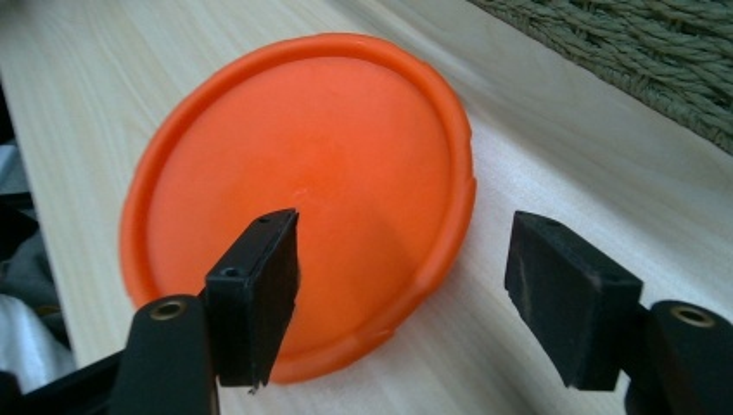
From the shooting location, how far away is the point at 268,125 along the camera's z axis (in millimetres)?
177

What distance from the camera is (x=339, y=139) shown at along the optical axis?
0.17 meters

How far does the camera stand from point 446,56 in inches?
6.91

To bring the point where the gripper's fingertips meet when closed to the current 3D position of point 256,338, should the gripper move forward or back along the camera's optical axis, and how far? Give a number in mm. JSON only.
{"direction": "back", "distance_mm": 43}

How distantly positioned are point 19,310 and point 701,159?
413 millimetres

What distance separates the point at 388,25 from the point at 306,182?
0.315ft

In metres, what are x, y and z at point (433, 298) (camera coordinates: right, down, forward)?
(0.024, 0.033, 0.136)

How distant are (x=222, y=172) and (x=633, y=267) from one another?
0.17 meters

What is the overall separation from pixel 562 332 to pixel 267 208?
0.12 m

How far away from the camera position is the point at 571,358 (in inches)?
2.85

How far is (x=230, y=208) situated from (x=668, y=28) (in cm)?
17.0

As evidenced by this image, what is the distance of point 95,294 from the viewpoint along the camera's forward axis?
181 millimetres

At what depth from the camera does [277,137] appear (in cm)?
17.5

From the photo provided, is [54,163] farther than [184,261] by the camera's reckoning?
Yes

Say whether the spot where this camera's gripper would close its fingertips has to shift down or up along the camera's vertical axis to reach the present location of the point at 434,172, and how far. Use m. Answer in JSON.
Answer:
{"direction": "up", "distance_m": 0.020}

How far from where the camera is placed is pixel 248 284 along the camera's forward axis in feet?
0.22

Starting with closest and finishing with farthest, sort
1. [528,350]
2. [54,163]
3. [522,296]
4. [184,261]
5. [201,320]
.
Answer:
[201,320]
[522,296]
[528,350]
[184,261]
[54,163]

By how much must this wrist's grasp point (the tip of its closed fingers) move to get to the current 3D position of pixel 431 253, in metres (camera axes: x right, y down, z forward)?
(0.013, 0.009, 0.012)

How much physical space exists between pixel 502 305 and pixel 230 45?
20.6 cm

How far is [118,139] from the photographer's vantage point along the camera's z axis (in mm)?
222

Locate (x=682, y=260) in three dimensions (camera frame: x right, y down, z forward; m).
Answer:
(0.100, 0.017, 0.118)

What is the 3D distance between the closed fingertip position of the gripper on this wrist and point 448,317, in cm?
4.3

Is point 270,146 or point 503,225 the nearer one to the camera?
point 503,225

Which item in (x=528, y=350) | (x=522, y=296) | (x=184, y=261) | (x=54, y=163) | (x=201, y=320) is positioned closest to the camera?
(x=201, y=320)

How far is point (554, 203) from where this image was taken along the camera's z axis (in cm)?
13.6

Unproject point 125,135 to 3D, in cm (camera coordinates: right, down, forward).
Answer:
(-14.2, -4.2, 22.1)

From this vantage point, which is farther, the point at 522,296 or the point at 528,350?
the point at 528,350
